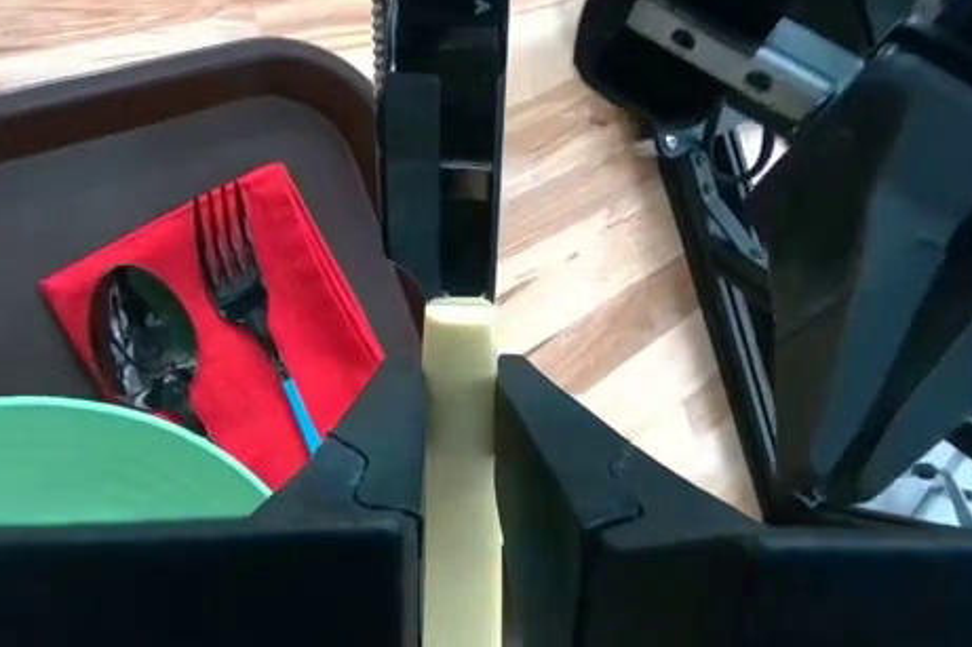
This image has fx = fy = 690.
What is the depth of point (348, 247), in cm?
34.1
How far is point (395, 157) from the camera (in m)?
0.09
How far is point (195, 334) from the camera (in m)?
0.28
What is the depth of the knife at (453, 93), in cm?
8.3
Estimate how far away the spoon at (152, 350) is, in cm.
25.8
